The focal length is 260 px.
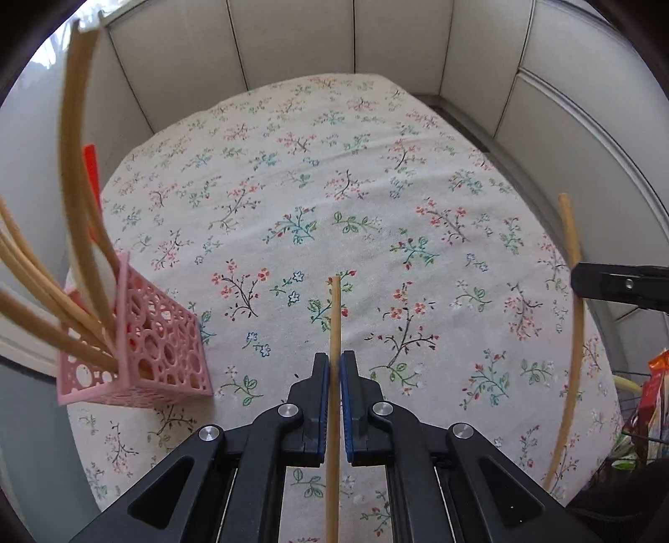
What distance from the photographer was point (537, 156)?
0.536 metres

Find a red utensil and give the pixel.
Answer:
(90,170)

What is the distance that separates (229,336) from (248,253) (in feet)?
0.254

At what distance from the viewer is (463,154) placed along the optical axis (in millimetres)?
283

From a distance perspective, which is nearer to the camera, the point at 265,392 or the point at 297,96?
the point at 265,392

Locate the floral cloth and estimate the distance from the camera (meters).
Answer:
[376,167], 0.270 meters

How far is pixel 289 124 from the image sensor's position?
319 mm

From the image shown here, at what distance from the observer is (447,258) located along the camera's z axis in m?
0.216

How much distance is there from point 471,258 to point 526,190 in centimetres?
78.4

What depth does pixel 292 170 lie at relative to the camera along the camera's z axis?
0.274 metres

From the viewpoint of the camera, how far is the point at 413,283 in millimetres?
208

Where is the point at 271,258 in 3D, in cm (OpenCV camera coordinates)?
(-5.6, -3.0, 22.1)

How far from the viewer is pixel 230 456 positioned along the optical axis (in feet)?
0.210

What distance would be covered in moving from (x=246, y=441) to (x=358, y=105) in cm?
45.3

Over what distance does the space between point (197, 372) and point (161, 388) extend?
5.6 cm

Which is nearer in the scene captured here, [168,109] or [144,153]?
[144,153]

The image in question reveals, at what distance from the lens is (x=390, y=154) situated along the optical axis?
11.05 inches

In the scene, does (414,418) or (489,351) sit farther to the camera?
(489,351)

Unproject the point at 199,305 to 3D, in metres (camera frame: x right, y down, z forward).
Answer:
(-0.120, 0.011, 0.205)
